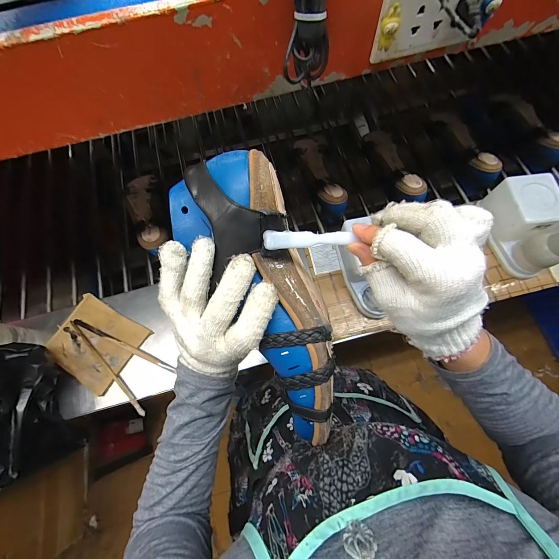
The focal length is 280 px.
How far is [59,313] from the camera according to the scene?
67.1 cm

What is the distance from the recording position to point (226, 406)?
31.9cm

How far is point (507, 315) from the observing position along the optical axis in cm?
136.5

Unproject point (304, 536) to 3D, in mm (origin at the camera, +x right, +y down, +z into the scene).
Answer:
(16, 168, 184)

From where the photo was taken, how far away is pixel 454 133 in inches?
28.74

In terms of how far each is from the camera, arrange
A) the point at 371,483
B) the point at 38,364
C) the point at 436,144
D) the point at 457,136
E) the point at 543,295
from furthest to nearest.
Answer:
the point at 543,295 → the point at 436,144 → the point at 457,136 → the point at 38,364 → the point at 371,483

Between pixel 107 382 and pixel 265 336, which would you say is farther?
pixel 107 382

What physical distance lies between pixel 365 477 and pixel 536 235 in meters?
0.605

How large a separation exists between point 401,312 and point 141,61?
32.1cm

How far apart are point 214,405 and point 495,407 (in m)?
0.286

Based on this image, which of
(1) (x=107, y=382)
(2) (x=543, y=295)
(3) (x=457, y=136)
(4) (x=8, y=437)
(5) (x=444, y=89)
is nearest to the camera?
(4) (x=8, y=437)

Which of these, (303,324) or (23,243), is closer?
(303,324)

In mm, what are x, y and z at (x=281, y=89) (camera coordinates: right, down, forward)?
(2, -219, 325)

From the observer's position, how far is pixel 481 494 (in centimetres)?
18.6

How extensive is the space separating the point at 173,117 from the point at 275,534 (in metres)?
0.399

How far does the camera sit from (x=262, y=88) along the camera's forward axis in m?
0.316

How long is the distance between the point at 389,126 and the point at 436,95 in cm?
19.8

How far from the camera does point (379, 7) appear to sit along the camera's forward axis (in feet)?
0.887

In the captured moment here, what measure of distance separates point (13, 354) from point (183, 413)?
0.471 meters

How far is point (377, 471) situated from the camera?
0.732ft

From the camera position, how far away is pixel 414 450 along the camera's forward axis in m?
0.221

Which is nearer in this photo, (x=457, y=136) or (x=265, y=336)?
(x=265, y=336)

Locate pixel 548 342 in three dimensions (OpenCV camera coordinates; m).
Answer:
(1.269, 0.297, 1.327)
